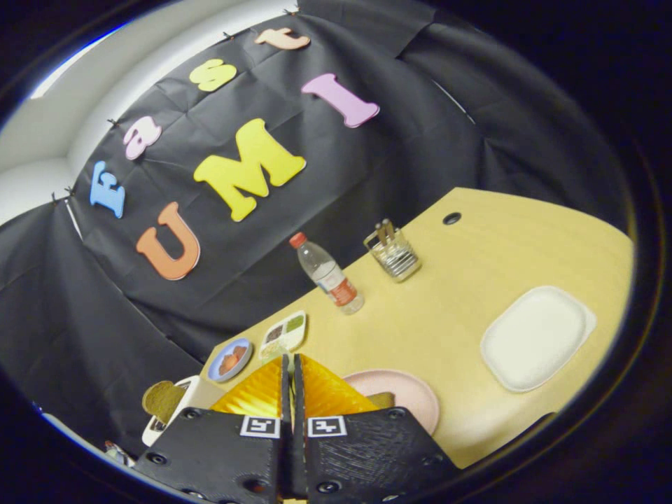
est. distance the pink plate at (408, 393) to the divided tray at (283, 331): 42.5cm
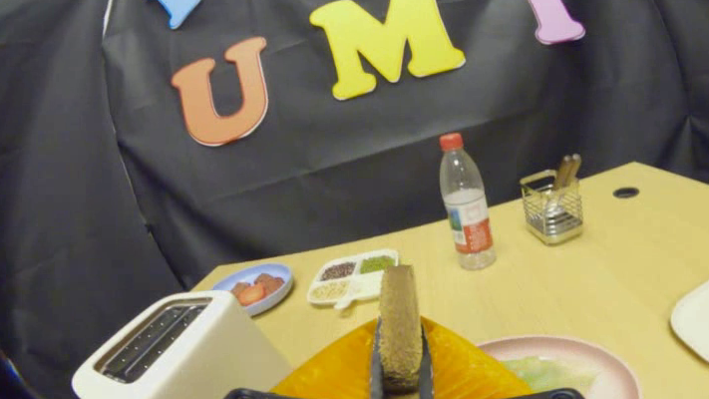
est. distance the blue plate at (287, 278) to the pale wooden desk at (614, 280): 53.4cm
